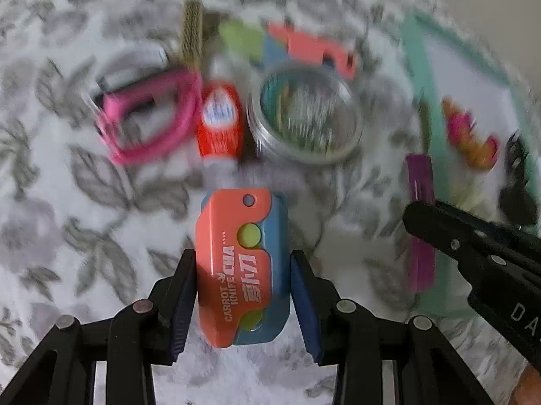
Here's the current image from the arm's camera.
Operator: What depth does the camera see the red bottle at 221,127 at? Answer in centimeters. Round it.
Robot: Approx. 15 centimeters
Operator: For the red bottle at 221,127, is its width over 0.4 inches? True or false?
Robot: True
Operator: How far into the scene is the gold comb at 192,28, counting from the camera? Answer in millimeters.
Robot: Approx. 160 millimeters
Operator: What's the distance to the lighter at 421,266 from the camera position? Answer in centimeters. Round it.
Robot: Approx. 12 centimeters
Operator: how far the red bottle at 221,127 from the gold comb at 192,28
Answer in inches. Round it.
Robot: Approx. 3 inches
